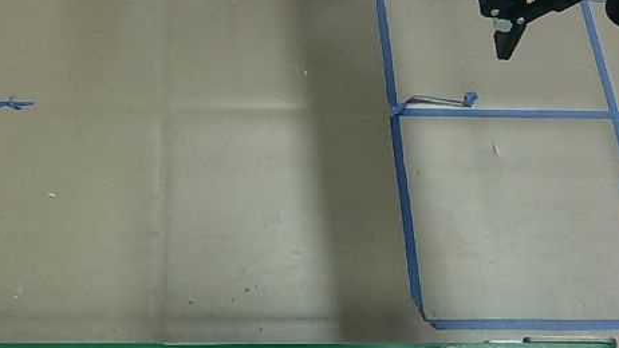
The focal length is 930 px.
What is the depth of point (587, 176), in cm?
95.7
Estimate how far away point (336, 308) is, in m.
0.871
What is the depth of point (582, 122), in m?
0.988
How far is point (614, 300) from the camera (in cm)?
89.4
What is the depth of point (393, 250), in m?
0.903
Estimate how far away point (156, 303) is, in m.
0.863
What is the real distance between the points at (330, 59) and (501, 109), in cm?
19.0
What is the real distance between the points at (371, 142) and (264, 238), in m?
0.160
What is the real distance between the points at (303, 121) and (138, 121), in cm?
17.2
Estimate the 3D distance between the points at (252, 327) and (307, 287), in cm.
6.8
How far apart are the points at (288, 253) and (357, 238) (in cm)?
6.9
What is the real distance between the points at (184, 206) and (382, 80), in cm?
26.3
